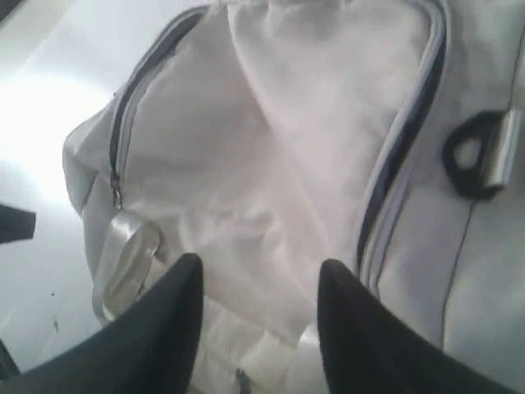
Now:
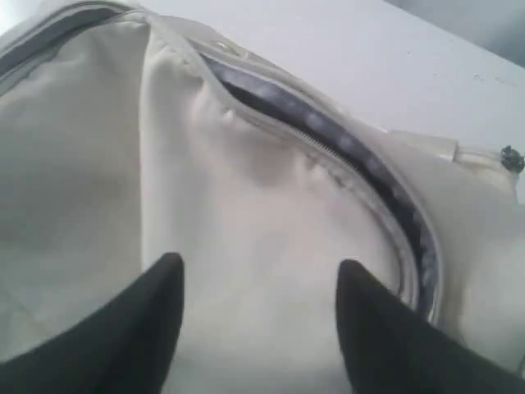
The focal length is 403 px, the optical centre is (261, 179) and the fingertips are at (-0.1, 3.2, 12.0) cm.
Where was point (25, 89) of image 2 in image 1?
[162, 73]
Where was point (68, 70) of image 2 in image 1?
[183, 55]
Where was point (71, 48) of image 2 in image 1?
[181, 45]
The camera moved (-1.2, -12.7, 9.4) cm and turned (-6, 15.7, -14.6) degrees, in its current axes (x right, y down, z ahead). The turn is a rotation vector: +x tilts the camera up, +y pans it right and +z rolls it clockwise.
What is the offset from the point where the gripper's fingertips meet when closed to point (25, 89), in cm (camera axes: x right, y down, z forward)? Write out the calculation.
Same point in image 1: (162, 73)
Lens distortion: small
Corrected for the turn = (162, 73) rotated by (6, -15.7, 14.6) degrees = (70, -28)
Parallax in y = -28 - 89 = -117 px
Pixels from centre = -28 - 179 = -207 px
Depth = (focal length × move down - pixels from centre × move ahead) / parallax = (403 × (-12.7) - (-207) × 9.4) / (-117) = (-5118.1 - (-1945.8)) / (-117) = -3172.3 / (-117) = 27.1 cm
Right of the camera ≈ -15.7 cm
Down from the camera ≈ -6.0 cm
Offset = (right, down, depth) - fingertips = (-15.7, -6.0, 27.1) - (-0.1, 3.2, 12.0) = (-15.6, -9.2, 15.1) cm
Between the fingers? no
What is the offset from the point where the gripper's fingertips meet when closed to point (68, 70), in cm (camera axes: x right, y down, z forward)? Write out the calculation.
Same point in image 1: (183, 55)
Lens distortion: small
Corrected for the turn = (183, 55) rotated by (6, -15.7, 14.6) degrees = (100, -39)
Parallax in y = -39 - 70 = -109 px
Pixels from centre = -39 - 179 = -218 px
Depth = (focal length × move down - pixels from centre × move ahead) / parallax = (403 × (-12.7) - (-218) × 9.4) / (-109) = (-5118.1 - (-2049.2)) / (-109) = -3068.9 / (-109) = 28.2 cm
Right of the camera ≈ -13.4 cm
Down from the camera ≈ -7.5 cm
Offset = (right, down, depth) - fingertips = (-13.4, -7.5, 28.2) - (-0.1, 3.2, 12.0) = (-13.3, -10.7, 16.2) cm
Between the fingers? no
